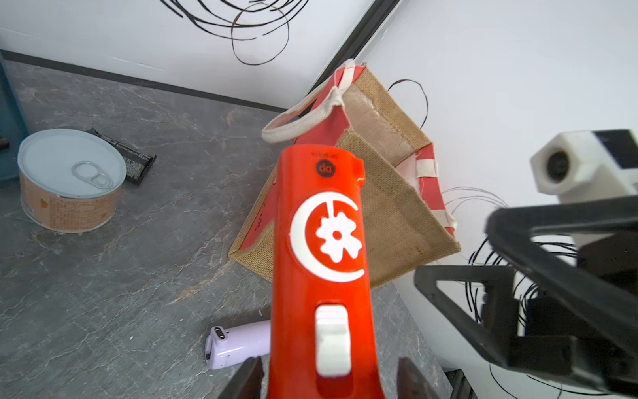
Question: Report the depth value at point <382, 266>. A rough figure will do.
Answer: 35 centimeters

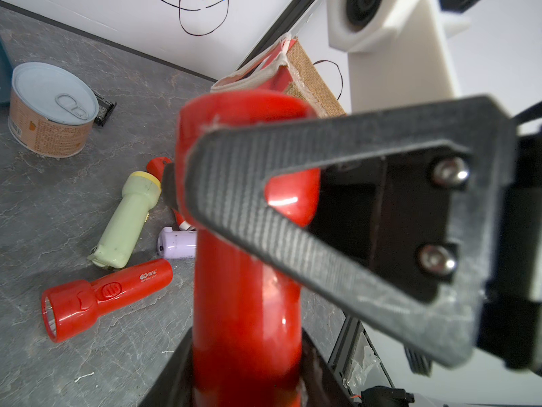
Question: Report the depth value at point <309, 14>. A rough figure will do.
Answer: 61 centimeters

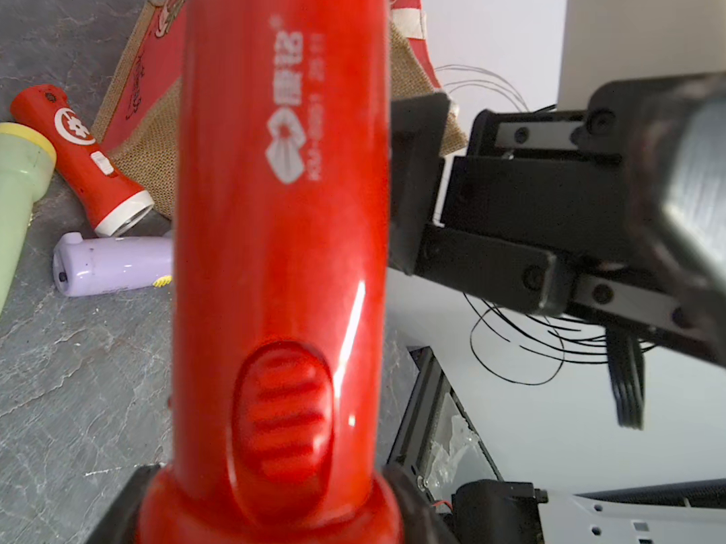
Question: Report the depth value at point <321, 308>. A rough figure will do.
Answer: 6 centimeters

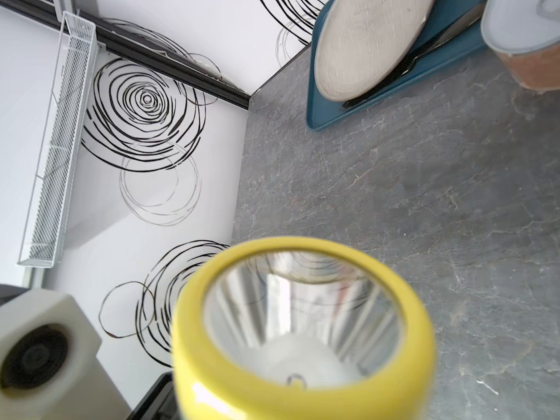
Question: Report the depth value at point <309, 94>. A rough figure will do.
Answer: 48 centimeters

